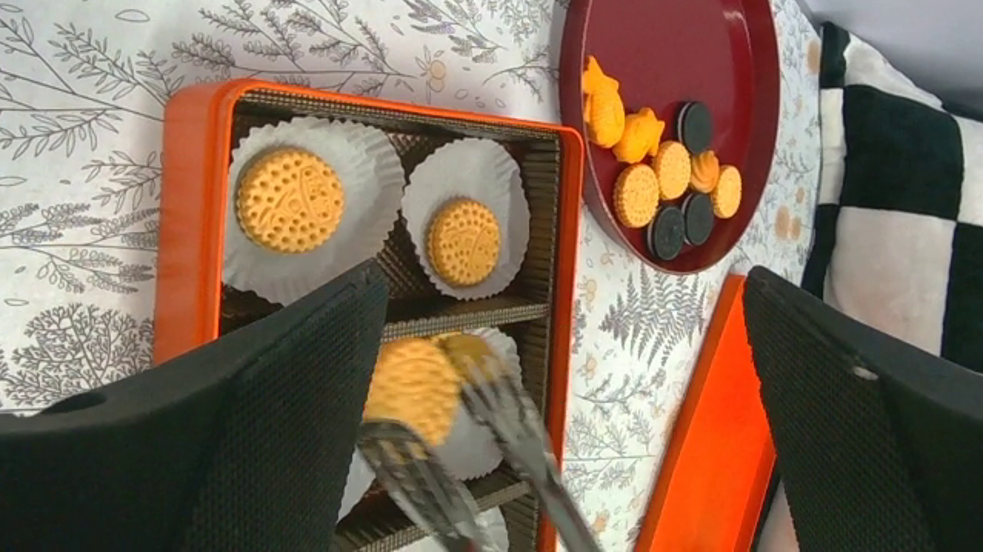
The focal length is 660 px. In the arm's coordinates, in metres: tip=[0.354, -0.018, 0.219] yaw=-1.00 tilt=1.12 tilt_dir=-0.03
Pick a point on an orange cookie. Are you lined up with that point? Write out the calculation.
Orange cookie: pixel (288, 189)
Spot straight below the gripper: (201, 218)
Error right in the picture ≈ 0.031 m
Error up in the picture ≈ 0.012 m
Picture right, in the arm's axes = (cos(yaw), sin(yaw)) = (cos(-1.00), sin(-1.00)) = (0.540, -0.841)
Picture up, in the arm's axes = (-sin(yaw), cos(yaw)) = (0.841, 0.540)
Move = error right × picture right + error up × picture up = 0.031 × (0.540, -0.841) + 0.012 × (0.841, 0.540) = (0.027, -0.020) m
Goal = tip + move = (0.354, -0.018) + (0.027, -0.020) = (0.381, -0.038) m
Distance to move = √(0.027² + (-0.020)²) = 0.034 m
Lined up (within 0.02 m)? 0.034 ≥ 0.02, so no
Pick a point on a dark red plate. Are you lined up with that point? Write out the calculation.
Dark red plate: pixel (669, 13)
Spot straight below the gripper: (201, 218)
Error right in the picture ≈ 0.353 m
Error up in the picture ≈ 0.149 m
Picture right, in the arm's axes = (cos(yaw), sin(yaw)) = (cos(-1.00), sin(-1.00)) = (0.540, -0.841)
Picture up, in the arm's axes = (-sin(yaw), cos(yaw)) = (0.841, 0.540)
Move = error right × picture right + error up × picture up = 0.353 × (0.540, -0.841) + 0.149 × (0.841, 0.540) = (0.316, -0.216) m
Goal = tip + move = (0.354, -0.018) + (0.316, -0.216) = (0.670, -0.234) m
Distance to move = √(0.316² + (-0.216)²) = 0.383 m
Lined up (within 0.02 m)? 0.383 ≥ 0.02, so no
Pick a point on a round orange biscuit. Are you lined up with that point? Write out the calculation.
Round orange biscuit: pixel (465, 228)
Spot straight below the gripper: (201, 218)
Error right in the picture ≈ 0.133 m
Error up in the picture ≈ -0.012 m
Picture right, in the arm's axes = (cos(yaw), sin(yaw)) = (cos(-1.00), sin(-1.00)) = (0.540, -0.841)
Picture up, in the arm's axes = (-sin(yaw), cos(yaw)) = (0.841, 0.540)
Move = error right × picture right + error up × picture up = 0.133 × (0.540, -0.841) + (-0.012) × (0.841, 0.540) = (0.062, -0.118) m
Goal = tip + move = (0.354, -0.018) + (0.062, -0.118) = (0.416, -0.136) m
Distance to move = √(0.062² + (-0.118)²) = 0.133 m
Lined up (within 0.02 m)? 0.133 ≥ 0.02, so no
